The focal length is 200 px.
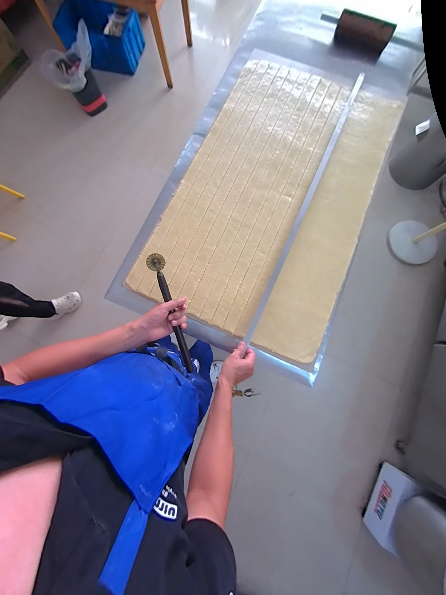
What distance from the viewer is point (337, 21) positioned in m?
0.929

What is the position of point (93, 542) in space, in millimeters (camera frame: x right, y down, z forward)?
(-90, 169, 141)

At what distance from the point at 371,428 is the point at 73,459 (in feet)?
6.083

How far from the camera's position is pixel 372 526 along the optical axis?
1164 mm

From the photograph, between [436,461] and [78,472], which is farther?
[436,461]

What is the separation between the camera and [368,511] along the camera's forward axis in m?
1.216

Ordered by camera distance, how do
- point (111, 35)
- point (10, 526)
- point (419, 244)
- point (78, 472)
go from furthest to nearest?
point (111, 35), point (419, 244), point (78, 472), point (10, 526)

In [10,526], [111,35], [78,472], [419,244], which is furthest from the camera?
[111,35]

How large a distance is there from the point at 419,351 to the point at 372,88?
1493 mm

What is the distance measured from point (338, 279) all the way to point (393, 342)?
116.2 centimetres

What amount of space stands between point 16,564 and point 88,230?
209.1 centimetres

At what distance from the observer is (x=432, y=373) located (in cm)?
125.6

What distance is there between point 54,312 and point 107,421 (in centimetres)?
155.7

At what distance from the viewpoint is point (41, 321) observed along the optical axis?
4.989ft

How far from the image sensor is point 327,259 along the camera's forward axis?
2.372ft

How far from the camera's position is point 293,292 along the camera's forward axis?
69.7 centimetres

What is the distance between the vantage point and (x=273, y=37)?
37.53 inches

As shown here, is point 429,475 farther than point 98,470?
Yes

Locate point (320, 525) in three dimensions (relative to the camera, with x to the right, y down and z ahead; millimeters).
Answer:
(626, 1467, 1307)

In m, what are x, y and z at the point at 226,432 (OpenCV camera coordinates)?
(0.009, 0.311, 0.470)

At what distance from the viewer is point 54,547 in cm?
13.9

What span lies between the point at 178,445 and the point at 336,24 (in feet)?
5.566

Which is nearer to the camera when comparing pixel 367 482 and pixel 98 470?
pixel 98 470
